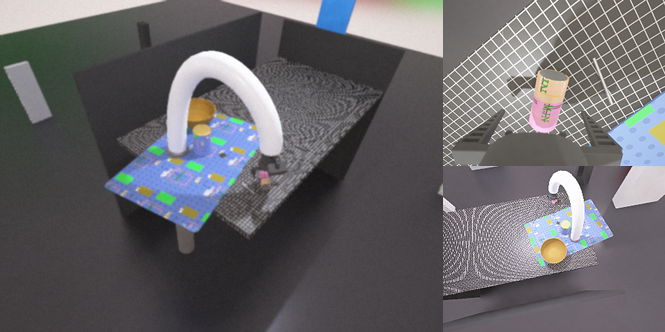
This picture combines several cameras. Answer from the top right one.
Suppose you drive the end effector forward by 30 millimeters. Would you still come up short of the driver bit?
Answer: no
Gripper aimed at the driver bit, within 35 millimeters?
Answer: no
